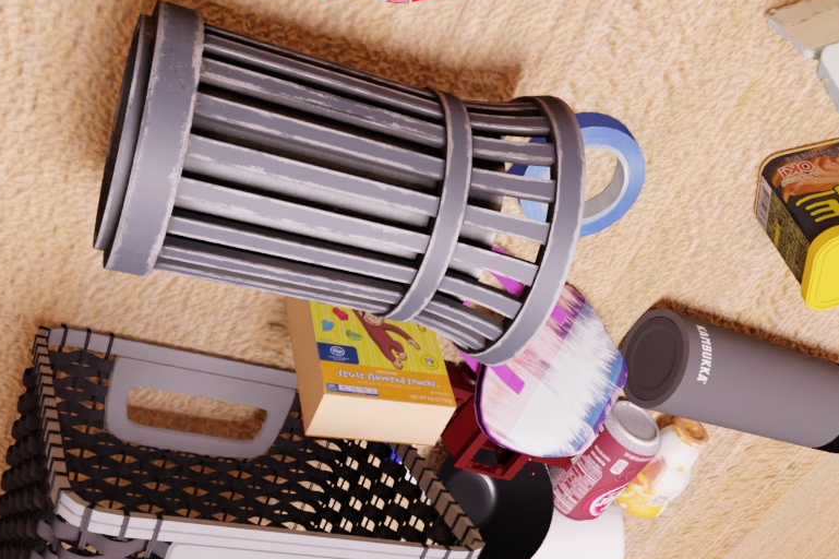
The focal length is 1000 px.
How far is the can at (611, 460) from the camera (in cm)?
90.4
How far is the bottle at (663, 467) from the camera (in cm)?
93.4
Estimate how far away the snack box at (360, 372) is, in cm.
67.5
